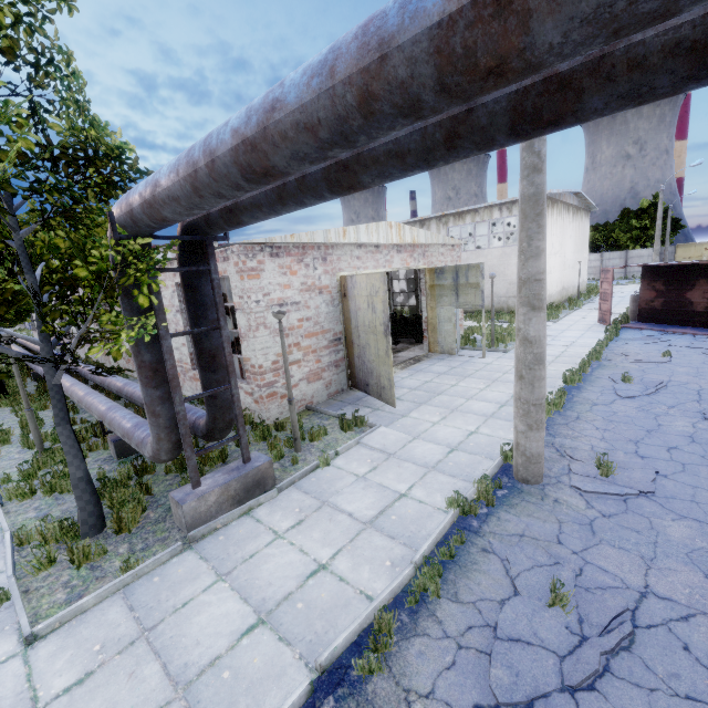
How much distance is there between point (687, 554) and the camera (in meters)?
4.62

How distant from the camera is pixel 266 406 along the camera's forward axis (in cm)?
1005

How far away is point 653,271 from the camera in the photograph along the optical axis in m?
17.7

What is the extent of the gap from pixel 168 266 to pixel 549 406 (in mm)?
12546

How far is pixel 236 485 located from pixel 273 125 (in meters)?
5.83

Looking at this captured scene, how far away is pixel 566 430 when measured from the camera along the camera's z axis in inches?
322

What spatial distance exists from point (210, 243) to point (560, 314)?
24.6 meters

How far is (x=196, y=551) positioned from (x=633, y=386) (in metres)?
11.9

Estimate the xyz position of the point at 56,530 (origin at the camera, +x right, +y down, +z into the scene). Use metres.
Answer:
(-4.99, 2.96, 5.94)

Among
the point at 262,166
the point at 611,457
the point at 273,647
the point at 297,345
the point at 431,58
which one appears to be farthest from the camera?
the point at 297,345

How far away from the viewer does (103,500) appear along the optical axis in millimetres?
6766

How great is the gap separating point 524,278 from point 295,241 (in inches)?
257

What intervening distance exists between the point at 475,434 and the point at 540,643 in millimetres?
4946

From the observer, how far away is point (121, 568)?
196 inches

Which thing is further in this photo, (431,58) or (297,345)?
(297,345)

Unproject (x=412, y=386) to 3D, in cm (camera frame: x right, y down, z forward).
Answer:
(202, 113, 1230)

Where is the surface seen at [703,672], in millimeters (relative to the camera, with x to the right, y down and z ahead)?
(3303, 3009, 3350)

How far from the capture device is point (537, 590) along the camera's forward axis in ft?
14.1

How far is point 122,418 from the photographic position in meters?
8.09

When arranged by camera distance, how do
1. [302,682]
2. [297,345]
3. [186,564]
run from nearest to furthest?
1. [302,682]
2. [186,564]
3. [297,345]

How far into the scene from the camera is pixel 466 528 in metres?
5.46

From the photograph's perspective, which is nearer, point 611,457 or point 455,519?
point 455,519

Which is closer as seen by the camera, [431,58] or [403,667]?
[431,58]
